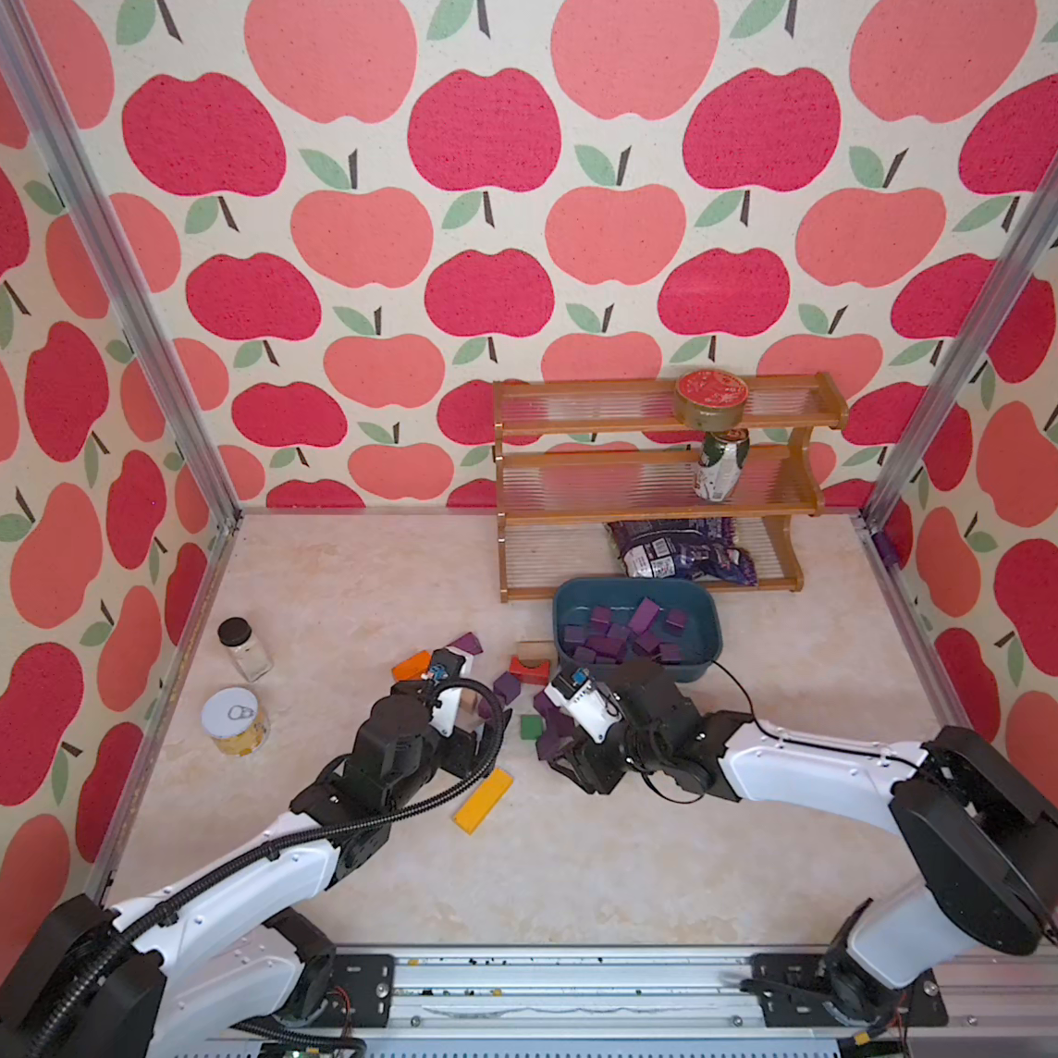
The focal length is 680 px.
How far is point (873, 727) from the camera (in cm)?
70.7
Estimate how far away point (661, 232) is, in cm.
91.4
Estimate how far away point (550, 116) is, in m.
0.812
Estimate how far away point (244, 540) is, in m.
1.198
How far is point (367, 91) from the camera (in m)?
0.786
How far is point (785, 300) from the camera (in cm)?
98.4
